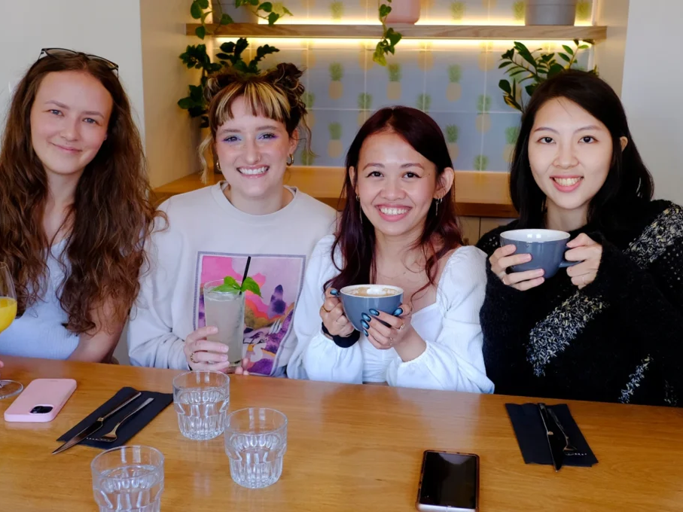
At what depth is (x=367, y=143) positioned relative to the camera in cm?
172

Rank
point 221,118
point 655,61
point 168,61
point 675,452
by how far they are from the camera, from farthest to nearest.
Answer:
point 168,61
point 655,61
point 221,118
point 675,452

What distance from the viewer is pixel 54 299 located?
1.89m

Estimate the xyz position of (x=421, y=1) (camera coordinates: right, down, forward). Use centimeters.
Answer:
(36, -113, 336)

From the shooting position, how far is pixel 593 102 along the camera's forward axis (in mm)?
1554

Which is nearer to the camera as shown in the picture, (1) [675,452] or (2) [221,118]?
(1) [675,452]

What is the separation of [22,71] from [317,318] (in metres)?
1.70

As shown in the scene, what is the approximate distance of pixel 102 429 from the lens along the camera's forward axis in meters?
1.22

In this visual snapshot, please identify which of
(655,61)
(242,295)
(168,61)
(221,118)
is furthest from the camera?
(168,61)

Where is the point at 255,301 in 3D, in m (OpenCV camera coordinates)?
(-0.22, 0.11, 1.90)

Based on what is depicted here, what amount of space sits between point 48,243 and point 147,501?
108 centimetres

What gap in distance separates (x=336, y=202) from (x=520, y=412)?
5.29ft

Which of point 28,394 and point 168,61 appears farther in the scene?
point 168,61

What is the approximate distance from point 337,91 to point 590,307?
2206 mm

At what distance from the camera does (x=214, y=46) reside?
3.45m

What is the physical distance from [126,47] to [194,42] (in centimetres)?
62

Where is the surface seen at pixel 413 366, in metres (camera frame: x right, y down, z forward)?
(0.15, 0.22, 1.52)

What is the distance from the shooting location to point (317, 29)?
10.5ft

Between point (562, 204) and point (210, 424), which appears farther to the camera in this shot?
point (562, 204)

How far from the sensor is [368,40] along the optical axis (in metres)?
3.44

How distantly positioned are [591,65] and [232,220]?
2.03 metres

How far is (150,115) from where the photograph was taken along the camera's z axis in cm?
284

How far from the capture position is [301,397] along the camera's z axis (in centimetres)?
137
